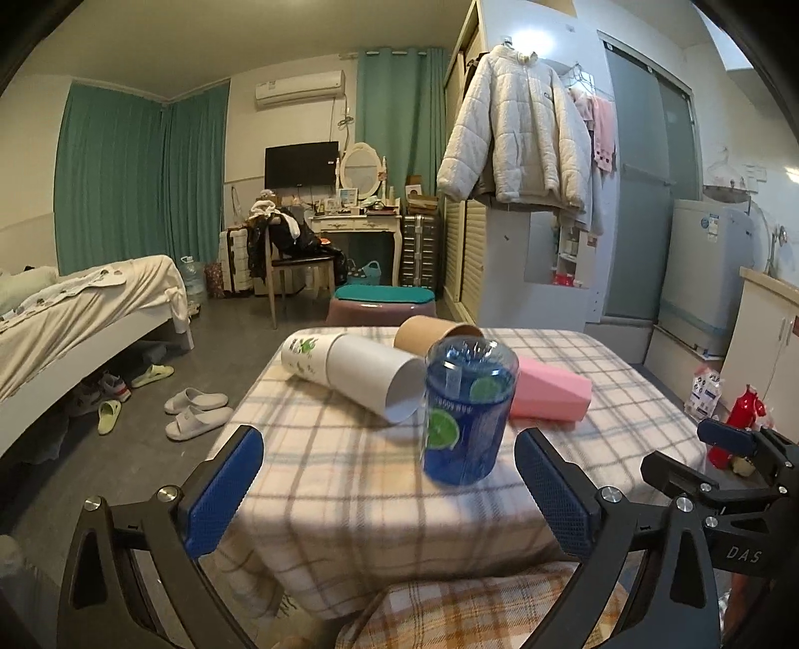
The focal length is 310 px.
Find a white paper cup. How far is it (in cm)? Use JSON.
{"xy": [384, 379], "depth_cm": 28.6}
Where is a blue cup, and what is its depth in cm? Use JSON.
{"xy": [473, 373], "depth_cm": 19.9}
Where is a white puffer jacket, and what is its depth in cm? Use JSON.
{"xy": [517, 102], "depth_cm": 86.6}
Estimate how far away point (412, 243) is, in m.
2.377
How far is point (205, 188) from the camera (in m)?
2.638
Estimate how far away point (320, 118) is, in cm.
232.3
